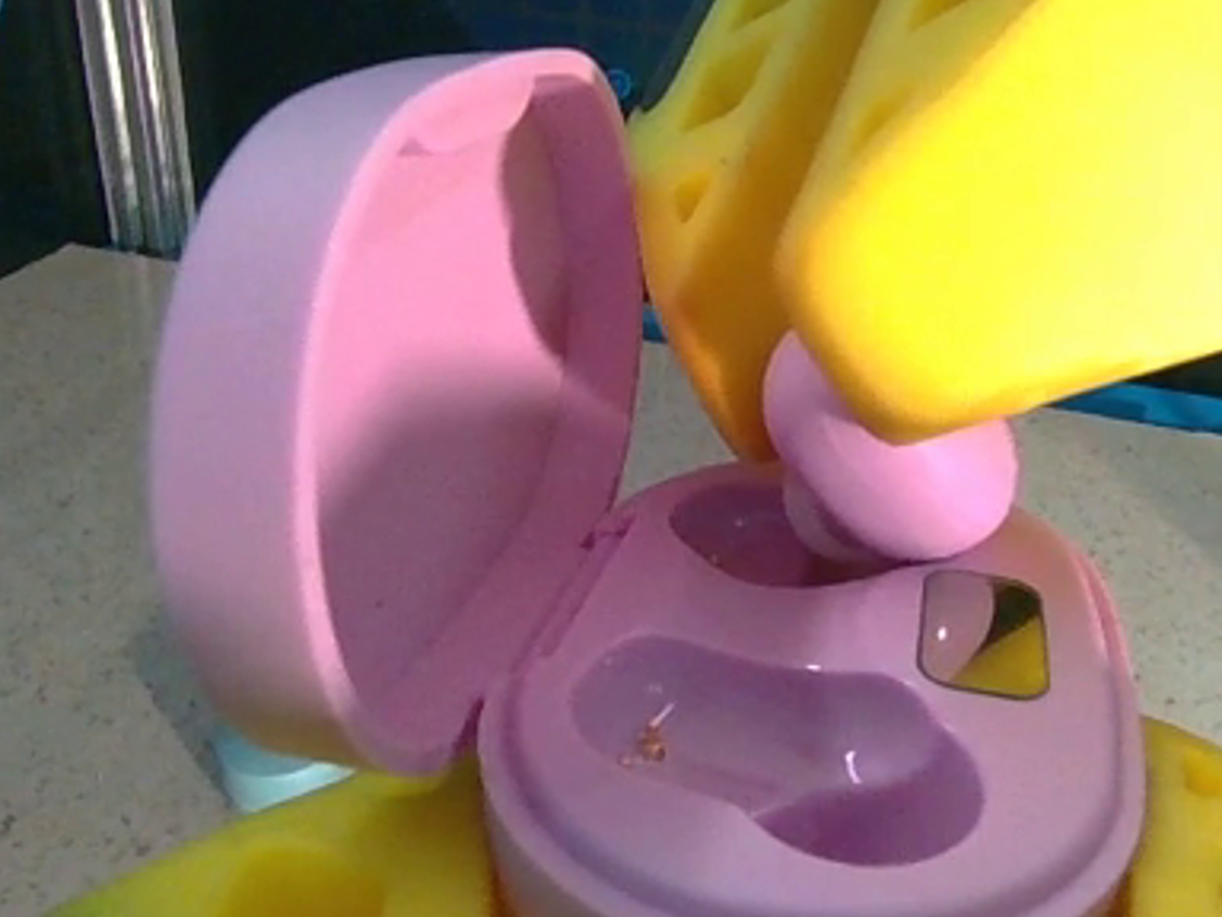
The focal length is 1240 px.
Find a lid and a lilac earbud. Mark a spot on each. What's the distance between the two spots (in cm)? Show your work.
Lid: at (402, 319), depth ≈ 8.1 cm
Lilac earbud: at (863, 495), depth ≈ 8.5 cm
Offset across the image ≈ 3.2 cm
Depth offset = 8.5 − 8.1 = 0.4 cm
Straight-line distance = √(offset across the image² + depth offset²) = √(3.2² + 0.4²) = 3.2 cm
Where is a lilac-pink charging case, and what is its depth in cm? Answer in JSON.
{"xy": [813, 874], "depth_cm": 6.0}
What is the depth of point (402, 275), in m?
0.080
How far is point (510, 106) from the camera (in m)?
0.080
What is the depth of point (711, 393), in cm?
9.0
